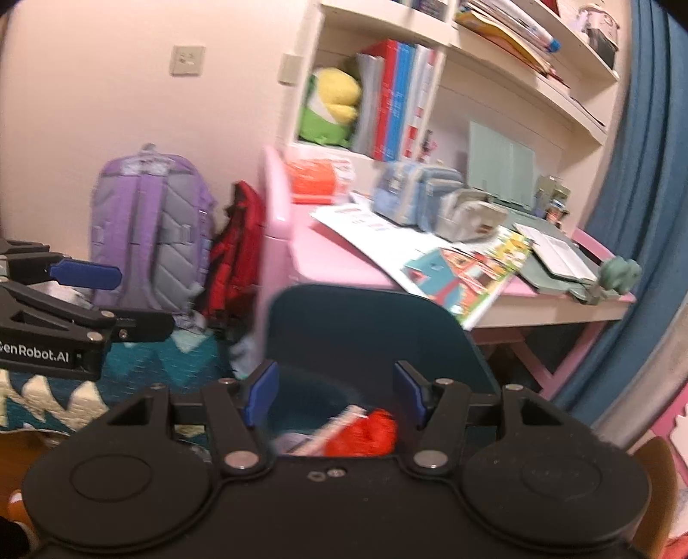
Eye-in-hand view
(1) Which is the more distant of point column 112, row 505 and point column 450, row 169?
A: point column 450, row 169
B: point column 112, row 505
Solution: A
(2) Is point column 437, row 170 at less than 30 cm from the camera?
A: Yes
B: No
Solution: B
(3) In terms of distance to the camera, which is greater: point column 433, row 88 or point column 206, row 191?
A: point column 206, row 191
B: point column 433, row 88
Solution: A
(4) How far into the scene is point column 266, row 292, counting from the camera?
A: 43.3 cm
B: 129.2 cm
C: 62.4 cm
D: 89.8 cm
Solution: A
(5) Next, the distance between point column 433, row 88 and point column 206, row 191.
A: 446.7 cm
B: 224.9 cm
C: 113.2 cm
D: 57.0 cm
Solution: D
